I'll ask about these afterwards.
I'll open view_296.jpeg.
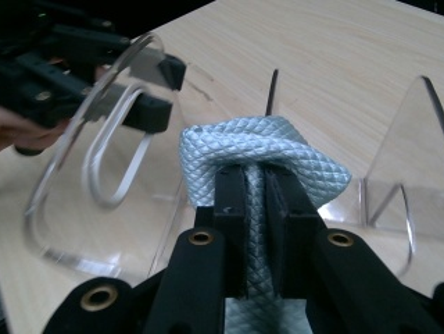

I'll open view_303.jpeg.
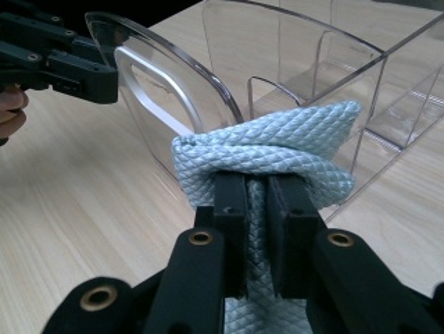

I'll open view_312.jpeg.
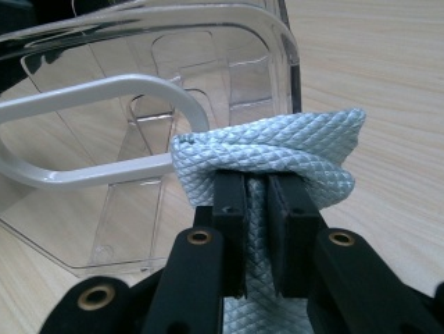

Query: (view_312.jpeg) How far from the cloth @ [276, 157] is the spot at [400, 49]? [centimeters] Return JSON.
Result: {"result_cm": 28.6}
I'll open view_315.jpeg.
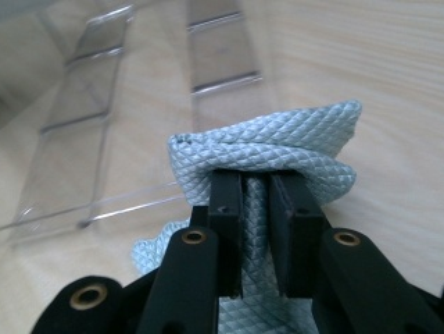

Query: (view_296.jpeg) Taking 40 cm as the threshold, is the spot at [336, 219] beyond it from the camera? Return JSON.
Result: {"result": false}
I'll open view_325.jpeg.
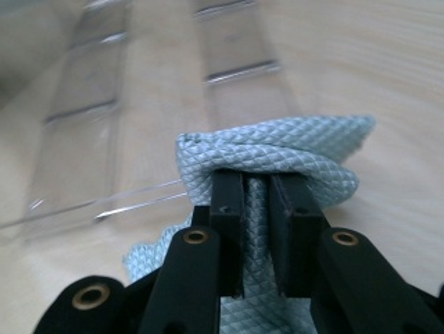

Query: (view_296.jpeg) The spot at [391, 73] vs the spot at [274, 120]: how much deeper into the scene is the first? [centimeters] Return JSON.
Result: {"result_cm": 25.4}
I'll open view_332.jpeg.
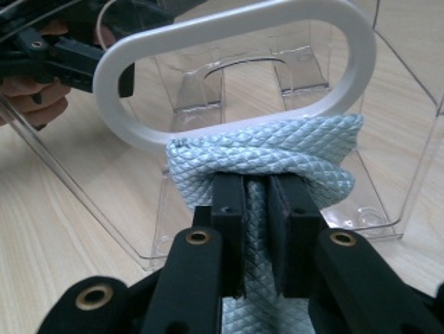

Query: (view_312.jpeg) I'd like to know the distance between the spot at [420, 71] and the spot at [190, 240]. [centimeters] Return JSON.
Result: {"result_cm": 29.0}
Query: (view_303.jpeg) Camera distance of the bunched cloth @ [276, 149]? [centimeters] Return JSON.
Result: {"result_cm": 8.5}
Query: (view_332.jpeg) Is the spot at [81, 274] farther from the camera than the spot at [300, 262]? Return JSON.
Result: {"result": true}
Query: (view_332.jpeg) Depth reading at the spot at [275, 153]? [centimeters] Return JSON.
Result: {"result_cm": 9.0}
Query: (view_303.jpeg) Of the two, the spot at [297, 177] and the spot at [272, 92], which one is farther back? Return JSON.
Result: {"result": "spot at [272, 92]"}
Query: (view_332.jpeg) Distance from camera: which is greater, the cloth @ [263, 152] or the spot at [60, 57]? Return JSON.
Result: {"result": "spot at [60, 57]"}
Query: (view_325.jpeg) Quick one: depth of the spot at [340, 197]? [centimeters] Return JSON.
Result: {"result_cm": 10.2}
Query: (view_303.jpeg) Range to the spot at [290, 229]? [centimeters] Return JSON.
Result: {"result_cm": 7.0}
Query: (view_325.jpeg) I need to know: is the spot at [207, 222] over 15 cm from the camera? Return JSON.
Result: {"result": false}
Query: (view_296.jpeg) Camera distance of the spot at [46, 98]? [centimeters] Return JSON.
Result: {"result_cm": 15.9}
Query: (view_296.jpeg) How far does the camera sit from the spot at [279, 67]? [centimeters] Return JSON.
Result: {"result_cm": 38.4}
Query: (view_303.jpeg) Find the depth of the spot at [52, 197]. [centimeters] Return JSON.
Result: {"result_cm": 28.3}
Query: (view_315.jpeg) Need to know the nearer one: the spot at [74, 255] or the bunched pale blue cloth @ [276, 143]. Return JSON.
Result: {"result": "bunched pale blue cloth @ [276, 143]"}
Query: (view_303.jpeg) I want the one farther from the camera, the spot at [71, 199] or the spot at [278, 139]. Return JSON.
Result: {"result": "spot at [71, 199]"}
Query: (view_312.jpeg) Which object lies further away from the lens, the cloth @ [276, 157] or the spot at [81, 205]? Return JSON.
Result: {"result": "spot at [81, 205]"}
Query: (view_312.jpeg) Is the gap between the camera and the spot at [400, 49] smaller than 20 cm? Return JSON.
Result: {"result": false}
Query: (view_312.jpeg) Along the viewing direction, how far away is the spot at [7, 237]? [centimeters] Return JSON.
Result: {"result_cm": 24.2}
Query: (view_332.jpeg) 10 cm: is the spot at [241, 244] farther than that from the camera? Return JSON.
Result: {"result": false}
